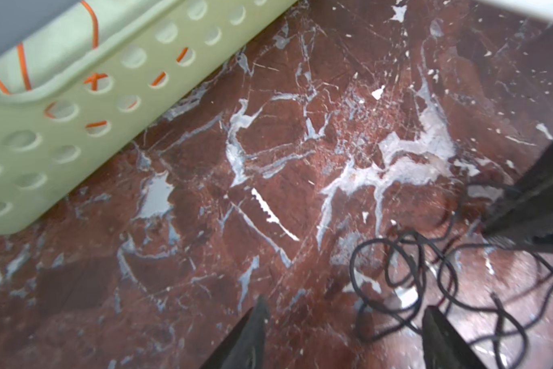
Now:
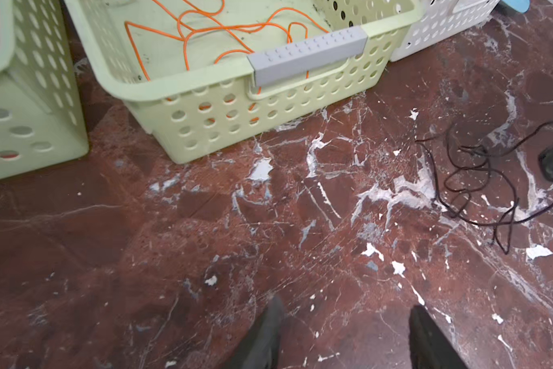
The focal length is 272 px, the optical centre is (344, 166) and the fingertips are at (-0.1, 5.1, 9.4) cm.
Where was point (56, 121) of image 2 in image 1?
out of view
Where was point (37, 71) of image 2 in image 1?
out of view
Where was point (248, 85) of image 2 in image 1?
out of view
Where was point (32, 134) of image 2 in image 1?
out of view
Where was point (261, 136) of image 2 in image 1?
[145, 137]
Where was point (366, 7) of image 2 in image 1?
out of view
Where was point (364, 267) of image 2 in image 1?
[351, 312]
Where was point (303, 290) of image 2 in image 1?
out of view
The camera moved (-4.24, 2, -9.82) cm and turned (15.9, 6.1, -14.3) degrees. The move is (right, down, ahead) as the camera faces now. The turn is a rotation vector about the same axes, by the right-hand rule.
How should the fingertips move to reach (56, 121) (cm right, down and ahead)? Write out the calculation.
In image 1: out of view, so can't triangulate
Depth ~ 15.4 cm
Right of the camera = (x - centre x) * depth / focal length = (56 - 344) * 15.4 / 272 = -16.3 cm
Down from the camera = (y - centre y) * depth / focal length = (121 - 166) * 15.4 / 272 = -2.5 cm
Offset = (right, down, depth) - fingertips = (-16.3, -2.5, 15.4) - (-0.1, 5.1, 9.4) = (-16.2, -7.6, 6.0) cm
Between the fingers? no
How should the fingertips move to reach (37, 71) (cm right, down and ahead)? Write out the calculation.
In image 1: out of view, so can't triangulate
Depth ~ 14.5 cm
Right of the camera ~ -16.4 cm
Down from the camera ~ -4.7 cm
Offset = (right, down, depth) - fingertips = (-16.4, -4.7, 14.5) - (-0.1, 5.1, 9.4) = (-16.3, -9.8, 5.1) cm
Between the fingers? no
